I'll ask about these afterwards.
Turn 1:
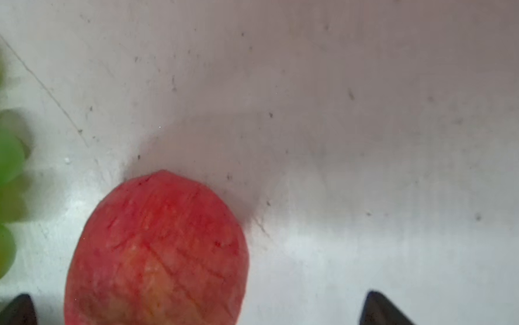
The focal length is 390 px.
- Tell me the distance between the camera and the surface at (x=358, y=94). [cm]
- 13.3 cm
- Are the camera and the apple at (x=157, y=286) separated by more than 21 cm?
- no
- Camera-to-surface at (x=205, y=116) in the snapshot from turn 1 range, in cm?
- 13.4 cm
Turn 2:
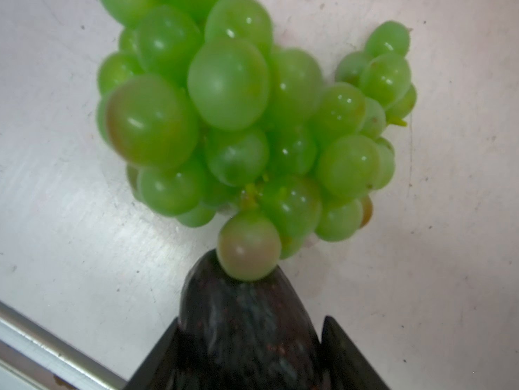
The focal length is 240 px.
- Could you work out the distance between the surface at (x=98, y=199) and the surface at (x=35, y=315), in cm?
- 6.2 cm
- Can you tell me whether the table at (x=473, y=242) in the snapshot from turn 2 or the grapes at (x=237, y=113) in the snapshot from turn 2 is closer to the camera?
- the grapes
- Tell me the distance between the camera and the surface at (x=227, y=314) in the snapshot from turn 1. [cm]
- 11.8 cm
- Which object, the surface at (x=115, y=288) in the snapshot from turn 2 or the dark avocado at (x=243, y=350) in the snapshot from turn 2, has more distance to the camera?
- the surface at (x=115, y=288) in the snapshot from turn 2
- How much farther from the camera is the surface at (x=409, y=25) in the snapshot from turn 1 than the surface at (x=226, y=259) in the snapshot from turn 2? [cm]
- 6.5 cm
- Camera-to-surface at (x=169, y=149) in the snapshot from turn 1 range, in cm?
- 13.9 cm
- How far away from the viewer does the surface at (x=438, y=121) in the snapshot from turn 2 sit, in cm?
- 12.7 cm
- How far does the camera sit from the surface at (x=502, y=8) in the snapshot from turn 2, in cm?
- 12.9 cm
